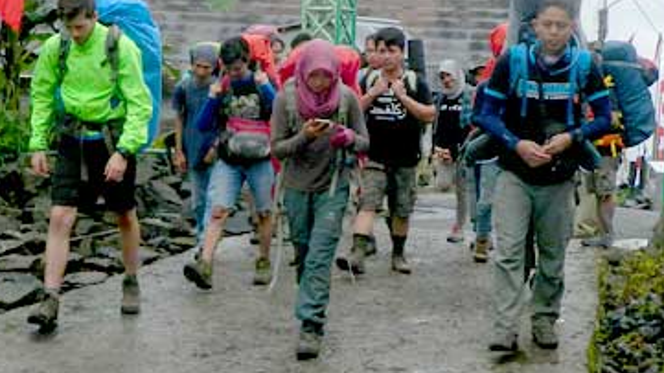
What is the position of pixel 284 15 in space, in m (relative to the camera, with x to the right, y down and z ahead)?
(-0.98, -3.50, 25.15)

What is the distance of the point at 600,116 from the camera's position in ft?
21.6

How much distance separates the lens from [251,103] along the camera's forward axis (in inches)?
342

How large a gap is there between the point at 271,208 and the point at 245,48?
46.8 inches

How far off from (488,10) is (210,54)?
54.8 ft

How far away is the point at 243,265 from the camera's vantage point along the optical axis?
991 cm

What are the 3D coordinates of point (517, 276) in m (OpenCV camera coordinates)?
(1.00, 0.49, 6.78)

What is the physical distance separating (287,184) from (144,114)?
3.00 ft

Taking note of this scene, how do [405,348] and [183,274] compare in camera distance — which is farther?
[183,274]

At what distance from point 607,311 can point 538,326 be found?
1.65m

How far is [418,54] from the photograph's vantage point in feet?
32.9

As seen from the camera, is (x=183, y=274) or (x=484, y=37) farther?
(x=484, y=37)

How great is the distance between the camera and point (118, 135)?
706cm

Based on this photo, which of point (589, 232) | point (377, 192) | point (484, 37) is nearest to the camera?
point (377, 192)

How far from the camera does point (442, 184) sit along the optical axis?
13.2 meters

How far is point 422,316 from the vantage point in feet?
26.2

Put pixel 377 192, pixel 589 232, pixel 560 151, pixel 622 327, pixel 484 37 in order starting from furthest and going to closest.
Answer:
pixel 484 37 → pixel 589 232 → pixel 377 192 → pixel 622 327 → pixel 560 151

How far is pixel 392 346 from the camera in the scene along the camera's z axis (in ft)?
23.6

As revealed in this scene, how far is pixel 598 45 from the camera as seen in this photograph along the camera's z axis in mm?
10220

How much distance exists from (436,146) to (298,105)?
4184 mm

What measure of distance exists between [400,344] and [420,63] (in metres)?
3.36

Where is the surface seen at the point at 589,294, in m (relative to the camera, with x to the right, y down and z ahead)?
(1.79, 0.76, 8.81)

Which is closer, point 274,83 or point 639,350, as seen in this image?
point 639,350
